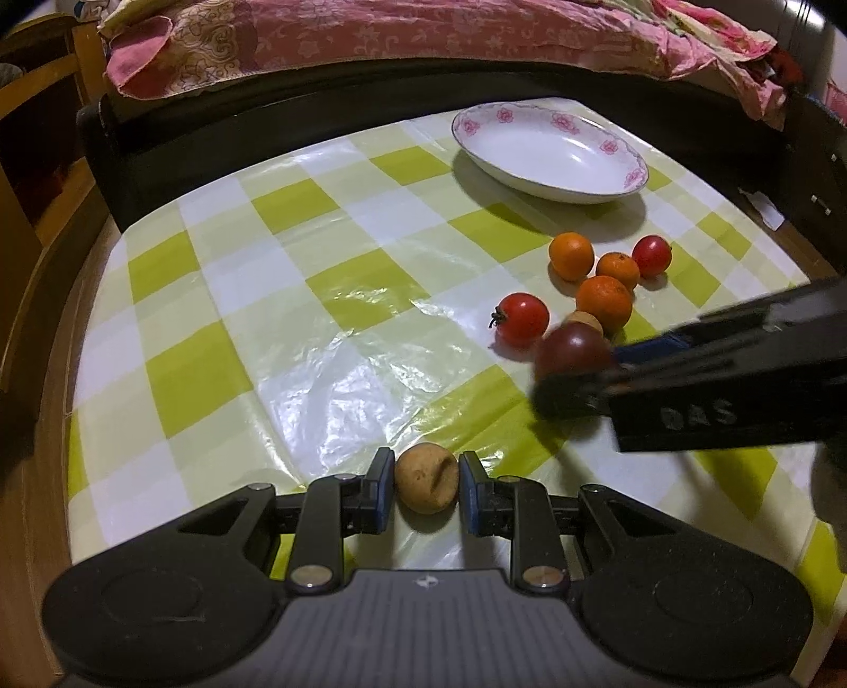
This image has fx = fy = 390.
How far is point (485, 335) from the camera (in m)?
0.21
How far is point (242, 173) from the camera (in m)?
0.30
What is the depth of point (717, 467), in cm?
17.1
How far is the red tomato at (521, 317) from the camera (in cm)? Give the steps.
True size ~ 3.0 cm
Opposite edges: (500, 339), (540, 299)
Size in pixels = sqrt((540 - 500)**2 + (339 - 299)**2) = 57 px
Distance = focal length * true size / size in pixels = 390 * 3.0 / 57 = 20.5 cm
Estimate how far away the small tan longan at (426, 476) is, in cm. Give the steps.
True size ~ 2.9 cm
Opposite edges: (426, 442), (426, 515)
Size in pixels = 515 - 442 = 73 px
Distance = focal length * true size / size in pixels = 390 * 2.9 / 73 = 15.5 cm
